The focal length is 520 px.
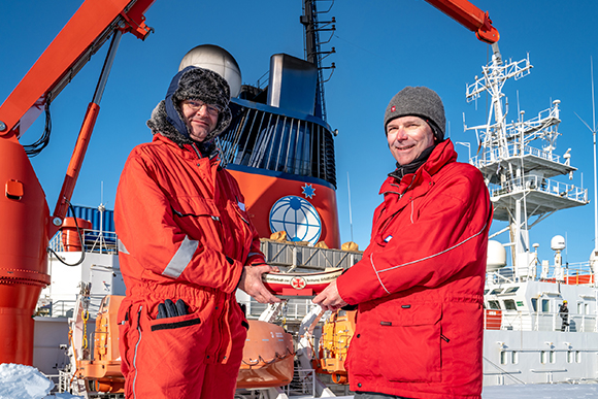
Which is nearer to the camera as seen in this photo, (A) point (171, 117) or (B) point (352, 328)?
(A) point (171, 117)

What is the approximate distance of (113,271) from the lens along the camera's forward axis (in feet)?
43.1

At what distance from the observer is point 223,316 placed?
2.46 metres

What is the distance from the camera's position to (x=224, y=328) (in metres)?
2.45

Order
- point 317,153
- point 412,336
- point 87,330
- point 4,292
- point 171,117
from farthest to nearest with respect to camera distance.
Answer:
1. point 317,153
2. point 87,330
3. point 4,292
4. point 171,117
5. point 412,336

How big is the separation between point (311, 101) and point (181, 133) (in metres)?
15.5

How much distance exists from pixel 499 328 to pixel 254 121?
34.5 ft

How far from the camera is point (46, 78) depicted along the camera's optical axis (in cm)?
883

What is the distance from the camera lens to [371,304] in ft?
7.87

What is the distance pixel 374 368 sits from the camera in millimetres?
2309

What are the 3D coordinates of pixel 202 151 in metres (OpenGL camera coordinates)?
(-0.51, 0.26, -2.78)

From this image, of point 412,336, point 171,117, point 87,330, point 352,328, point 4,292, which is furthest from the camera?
point 352,328

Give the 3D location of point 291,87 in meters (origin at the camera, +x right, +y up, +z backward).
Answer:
(-0.26, 3.74, -17.35)

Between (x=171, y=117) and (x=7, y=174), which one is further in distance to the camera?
(x=7, y=174)

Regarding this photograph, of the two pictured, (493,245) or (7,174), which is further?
(493,245)

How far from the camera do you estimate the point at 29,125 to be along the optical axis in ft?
28.8

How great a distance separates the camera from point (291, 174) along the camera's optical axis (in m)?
16.4

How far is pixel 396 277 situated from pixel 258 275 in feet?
2.13

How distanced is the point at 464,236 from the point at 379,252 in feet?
1.24

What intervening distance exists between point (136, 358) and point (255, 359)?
25.7ft

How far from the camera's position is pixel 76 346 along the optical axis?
32.6 feet

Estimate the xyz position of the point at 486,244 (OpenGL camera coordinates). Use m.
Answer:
(0.85, -0.21, -2.36)

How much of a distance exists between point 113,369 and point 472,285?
25.6 feet
